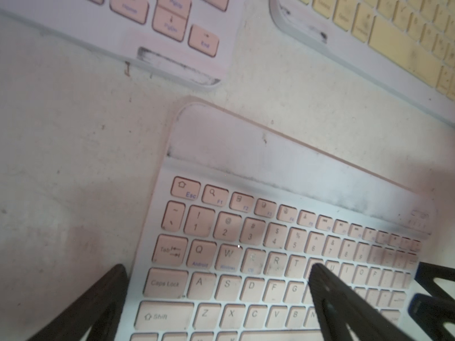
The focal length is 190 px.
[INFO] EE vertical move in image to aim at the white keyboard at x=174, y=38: Up.
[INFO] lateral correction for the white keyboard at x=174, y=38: Left.
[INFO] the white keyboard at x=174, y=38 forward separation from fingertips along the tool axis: 40 millimetres.
